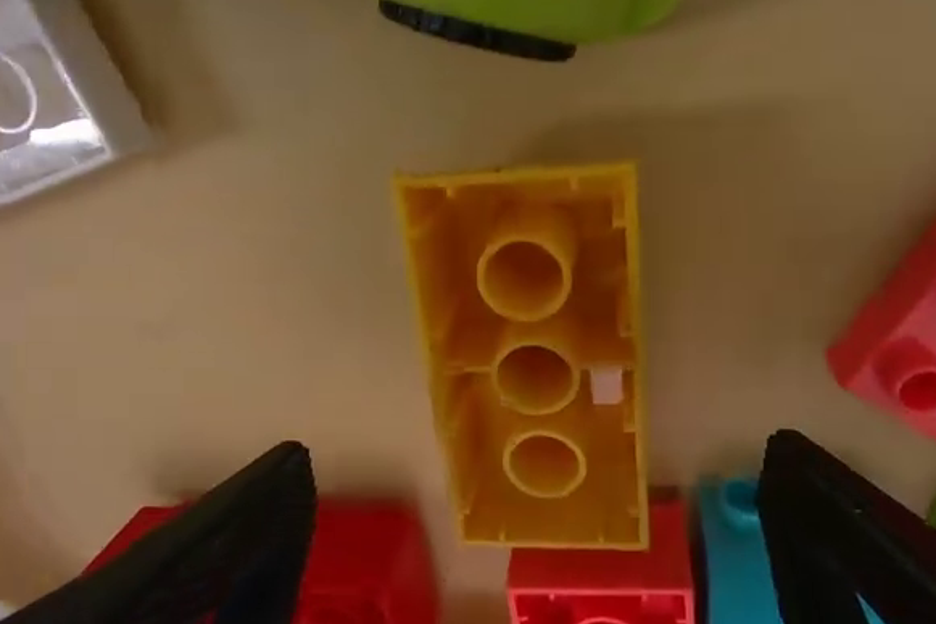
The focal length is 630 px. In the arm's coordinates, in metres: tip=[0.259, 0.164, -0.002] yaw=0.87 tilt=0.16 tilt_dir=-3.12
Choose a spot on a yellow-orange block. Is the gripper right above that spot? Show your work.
Yellow-orange block: pixel (535, 357)
Where the gripper would land: (536, 446)
Error right in the picture: about 0.000 m
Error up in the picture: about 0.014 m
Picture right, in the arm's axes = (cos(yaw), sin(yaw)) = (cos(0.87), sin(0.87)) = (0.645, 0.764)
Picture up, in the arm's axes = (-sin(yaw), cos(yaw)) = (-0.764, 0.645)
Move = error right * picture right + error up * picture up = 0.000 * (0.645, 0.764) + 0.014 * (-0.764, 0.645) = (-0.011, 0.009) m
New position = tip + move = (0.259, 0.164) + (-0.011, 0.009) = (0.248, 0.173) m
Length of the move = sqrt((-0.011)^2 + 0.009^2) = 0.014 m
Lined up (within 0.02 m)? 0.014 < 0.02, so yes
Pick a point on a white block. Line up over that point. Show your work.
White block: pixel (57, 94)
Where the gripper would land: (536, 446)
Error right in the picture: about -0.082 m
Error up in the picture: about 0.054 m
Picture right, in the arm's axes = (cos(yaw), sin(yaw)) = (cos(0.87), sin(0.87)) = (0.645, 0.764)
Picture up, in the arm's axes = (-sin(yaw), cos(yaw)) = (-0.764, 0.645)
Move = error right * picture right + error up * picture up = -0.082 * (0.645, 0.764) + 0.054 * (-0.764, 0.645) = (-0.094, -0.028) m
New position = tip + move = (0.259, 0.164) + (-0.094, -0.028) = (0.165, 0.136) m
Length of the move = sqrt((-0.094)^2 + (-0.028)^2) = 0.098 m
Lined up before the move (within 0.02 m)? 0.098 >= 0.02, so no
